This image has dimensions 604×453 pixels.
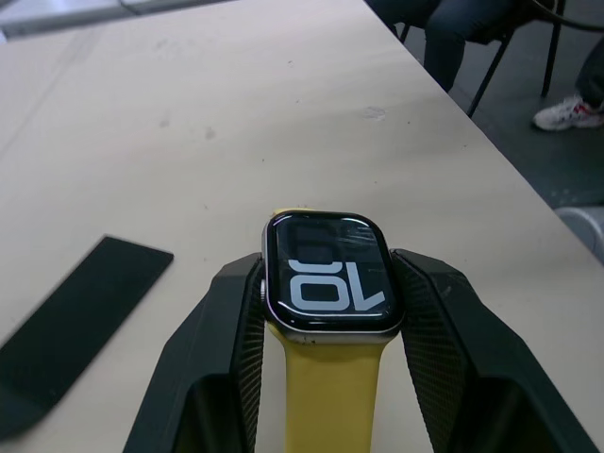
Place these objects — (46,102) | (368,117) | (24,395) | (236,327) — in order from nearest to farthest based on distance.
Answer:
(236,327)
(24,395)
(368,117)
(46,102)

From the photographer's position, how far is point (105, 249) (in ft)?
0.85

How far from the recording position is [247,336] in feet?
0.23

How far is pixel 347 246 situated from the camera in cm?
9.9

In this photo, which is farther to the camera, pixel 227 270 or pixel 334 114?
pixel 334 114

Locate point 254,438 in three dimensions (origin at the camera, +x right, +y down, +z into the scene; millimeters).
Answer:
(-10, 43, 74)

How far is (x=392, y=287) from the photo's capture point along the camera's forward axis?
0.09m

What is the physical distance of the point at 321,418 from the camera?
8.9cm

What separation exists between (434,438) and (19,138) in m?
0.49

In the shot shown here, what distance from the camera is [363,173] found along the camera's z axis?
0.29 meters

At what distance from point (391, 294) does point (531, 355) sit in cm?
3.3

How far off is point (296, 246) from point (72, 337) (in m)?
0.18

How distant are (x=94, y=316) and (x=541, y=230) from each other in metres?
0.27

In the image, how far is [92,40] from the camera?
2.009 ft

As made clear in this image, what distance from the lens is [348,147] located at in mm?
315

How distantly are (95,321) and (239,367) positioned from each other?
193mm

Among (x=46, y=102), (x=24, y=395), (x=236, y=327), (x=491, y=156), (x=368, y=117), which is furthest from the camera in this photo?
(x=46, y=102)

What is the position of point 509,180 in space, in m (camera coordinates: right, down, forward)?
(0.144, -0.031, 0.256)

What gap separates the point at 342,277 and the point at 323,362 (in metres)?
0.02

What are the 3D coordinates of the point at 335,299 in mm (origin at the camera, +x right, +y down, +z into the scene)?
(8, 17, 86)

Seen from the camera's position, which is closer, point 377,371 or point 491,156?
point 377,371

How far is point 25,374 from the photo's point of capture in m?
0.20

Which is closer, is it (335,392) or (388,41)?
(335,392)
